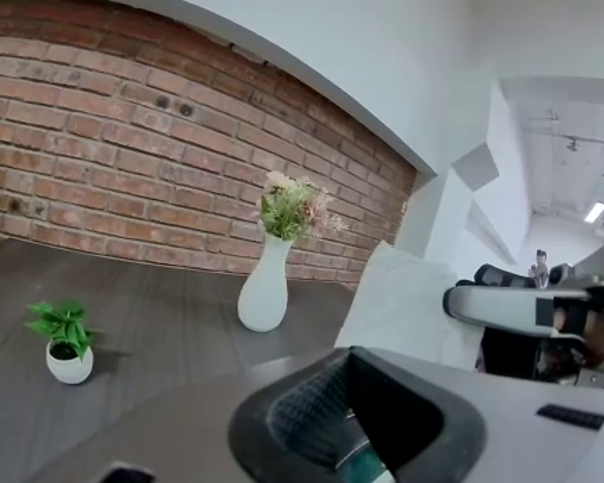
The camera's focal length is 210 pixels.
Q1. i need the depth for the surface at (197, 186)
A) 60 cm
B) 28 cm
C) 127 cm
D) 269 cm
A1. A

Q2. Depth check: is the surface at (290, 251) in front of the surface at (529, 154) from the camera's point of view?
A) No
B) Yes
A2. B

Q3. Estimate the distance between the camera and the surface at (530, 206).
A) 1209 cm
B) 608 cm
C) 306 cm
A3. C

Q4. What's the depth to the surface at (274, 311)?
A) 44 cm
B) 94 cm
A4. A

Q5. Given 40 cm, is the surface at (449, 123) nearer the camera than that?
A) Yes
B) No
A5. B

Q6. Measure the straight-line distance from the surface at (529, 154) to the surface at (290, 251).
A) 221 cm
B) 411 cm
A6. B

